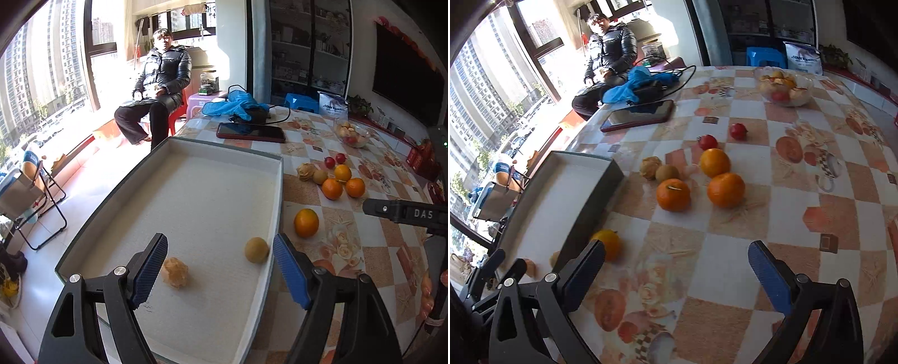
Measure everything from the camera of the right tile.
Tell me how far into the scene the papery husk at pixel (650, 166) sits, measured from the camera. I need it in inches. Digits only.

8.2

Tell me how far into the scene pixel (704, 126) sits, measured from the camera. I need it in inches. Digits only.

10.1

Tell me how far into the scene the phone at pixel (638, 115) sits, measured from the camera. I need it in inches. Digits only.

12.7

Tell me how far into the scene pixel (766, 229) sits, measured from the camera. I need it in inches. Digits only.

5.9

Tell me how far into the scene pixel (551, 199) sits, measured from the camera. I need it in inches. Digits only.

10.2

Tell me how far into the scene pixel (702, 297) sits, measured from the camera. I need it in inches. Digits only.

5.2

